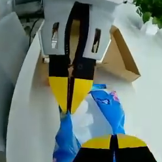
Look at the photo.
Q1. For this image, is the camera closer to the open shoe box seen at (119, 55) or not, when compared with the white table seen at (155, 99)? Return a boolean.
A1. false

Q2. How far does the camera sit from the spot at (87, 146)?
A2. 8.4 cm

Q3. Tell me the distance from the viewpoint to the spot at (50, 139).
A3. 28.1 cm

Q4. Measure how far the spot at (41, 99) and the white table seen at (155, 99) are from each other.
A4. 36.5 cm

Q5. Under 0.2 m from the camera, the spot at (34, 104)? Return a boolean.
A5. false

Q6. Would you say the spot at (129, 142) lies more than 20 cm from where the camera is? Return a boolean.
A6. false

